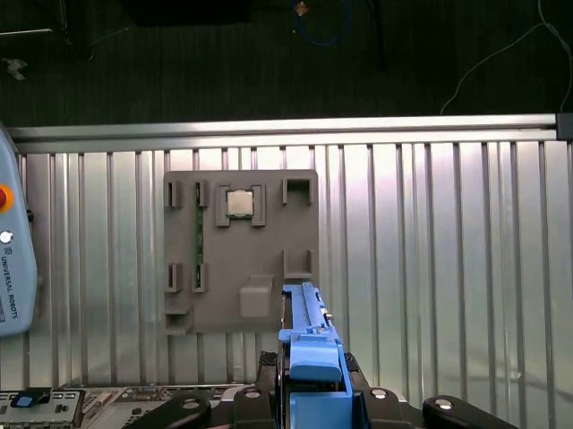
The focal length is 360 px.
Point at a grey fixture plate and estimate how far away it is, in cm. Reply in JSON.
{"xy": [243, 259], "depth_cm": 46.9}
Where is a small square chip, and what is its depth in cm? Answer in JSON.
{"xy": [239, 204], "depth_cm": 45.9}
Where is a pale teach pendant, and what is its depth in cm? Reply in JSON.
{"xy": [13, 259], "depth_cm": 43.9}
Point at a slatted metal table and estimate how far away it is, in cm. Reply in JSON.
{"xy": [448, 251], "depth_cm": 48.1}
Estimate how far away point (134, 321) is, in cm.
47.6
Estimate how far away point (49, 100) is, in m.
1.30
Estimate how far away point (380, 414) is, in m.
0.10
